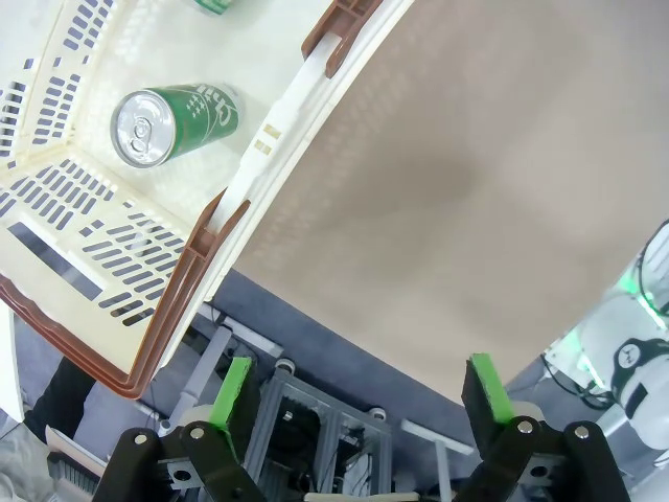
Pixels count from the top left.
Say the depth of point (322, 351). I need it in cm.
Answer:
approx. 159.0 cm
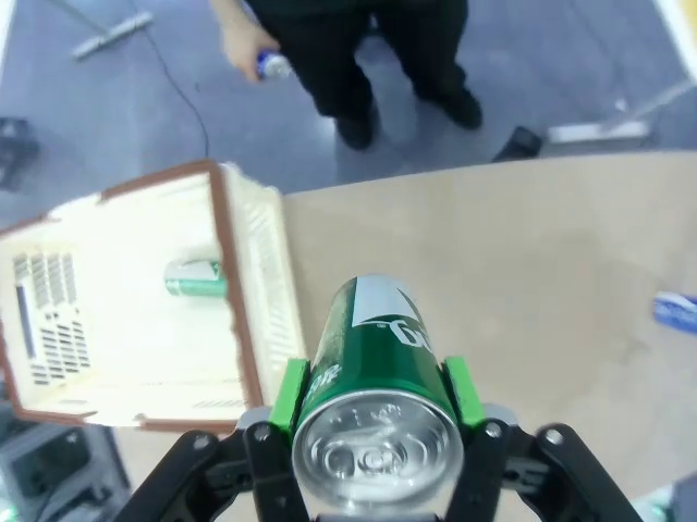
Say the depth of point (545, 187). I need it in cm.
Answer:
approx. 48.8 cm
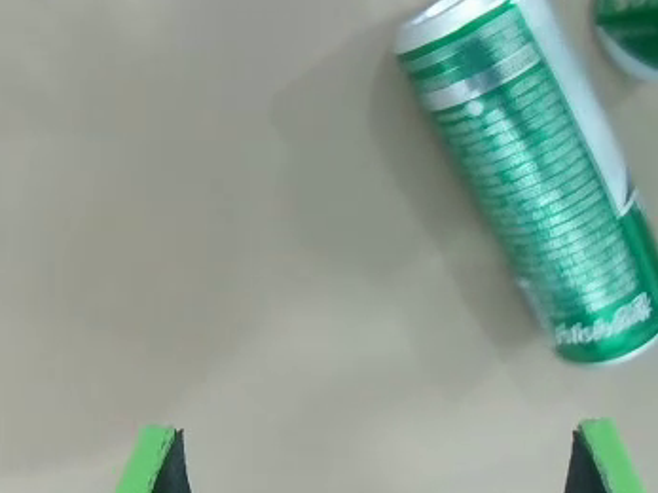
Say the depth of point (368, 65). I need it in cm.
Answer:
approx. 23.0 cm
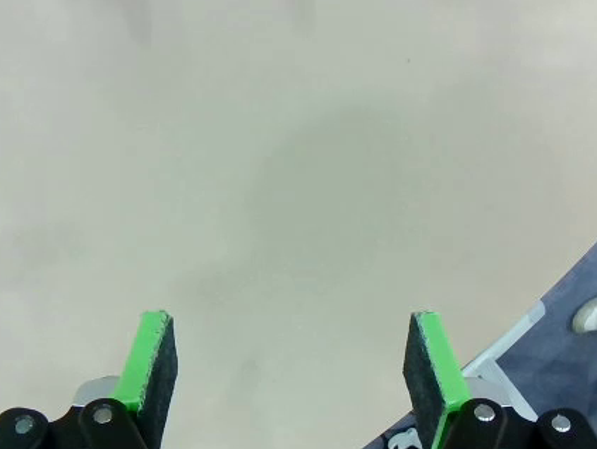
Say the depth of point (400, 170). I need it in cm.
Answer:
approx. 27.5 cm
